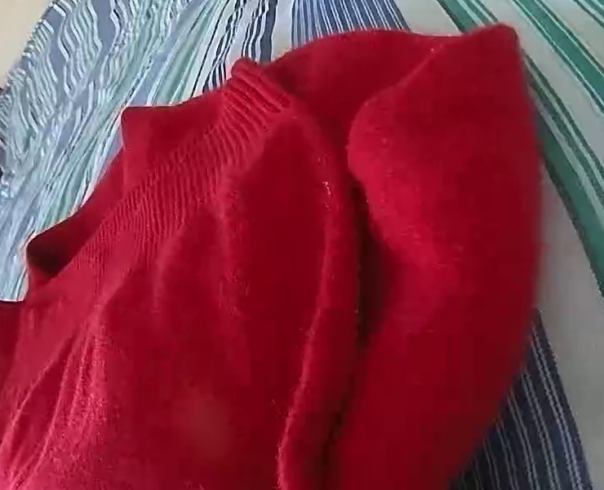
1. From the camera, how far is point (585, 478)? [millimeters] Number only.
73
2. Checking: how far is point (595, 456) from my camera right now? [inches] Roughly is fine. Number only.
3
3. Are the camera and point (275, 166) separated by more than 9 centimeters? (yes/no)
yes
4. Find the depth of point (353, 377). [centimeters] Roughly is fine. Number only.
10
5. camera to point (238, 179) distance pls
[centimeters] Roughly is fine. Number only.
15
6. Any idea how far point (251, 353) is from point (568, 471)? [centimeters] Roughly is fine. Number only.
8
